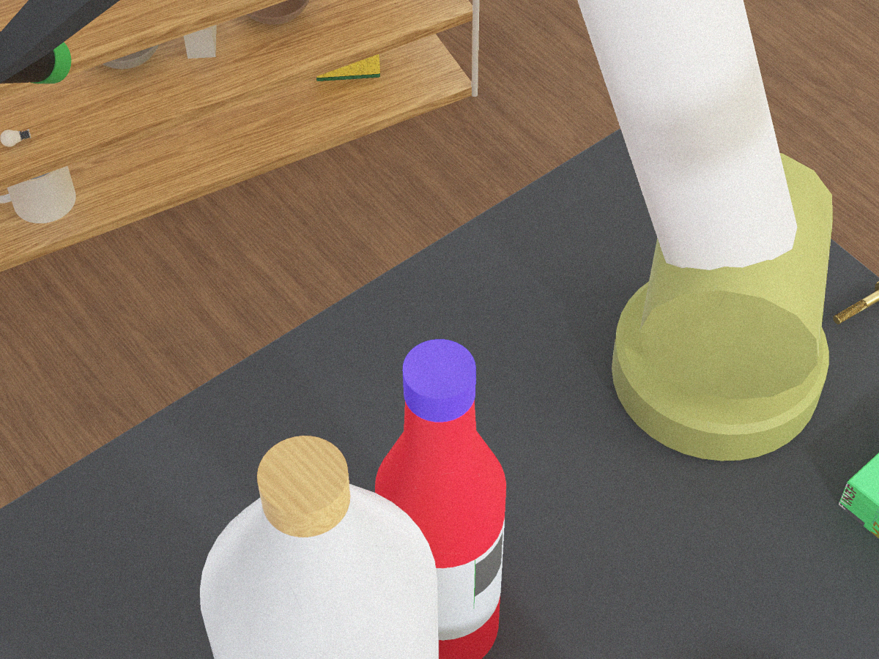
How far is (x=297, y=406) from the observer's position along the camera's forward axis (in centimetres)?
90.5

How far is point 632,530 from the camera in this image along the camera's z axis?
0.85 meters

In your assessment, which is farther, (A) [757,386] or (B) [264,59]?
(B) [264,59]

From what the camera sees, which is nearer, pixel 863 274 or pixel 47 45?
pixel 47 45

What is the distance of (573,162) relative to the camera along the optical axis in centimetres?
101.8

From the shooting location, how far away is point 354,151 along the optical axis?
6.814 feet

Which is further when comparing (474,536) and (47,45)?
(47,45)

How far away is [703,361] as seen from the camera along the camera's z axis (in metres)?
0.82

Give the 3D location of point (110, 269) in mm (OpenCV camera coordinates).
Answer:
(-413, -75, 1958)

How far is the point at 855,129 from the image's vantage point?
2095mm

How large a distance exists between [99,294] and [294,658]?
4.746 ft

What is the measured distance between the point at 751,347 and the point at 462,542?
20.5 centimetres

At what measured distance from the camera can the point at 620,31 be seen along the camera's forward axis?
26.71 inches

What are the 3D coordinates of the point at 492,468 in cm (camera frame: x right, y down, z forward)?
(2.4, 6.2, 69.7)

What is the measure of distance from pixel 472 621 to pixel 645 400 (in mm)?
176

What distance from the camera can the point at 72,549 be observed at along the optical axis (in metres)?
0.85

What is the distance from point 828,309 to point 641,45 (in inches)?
12.77
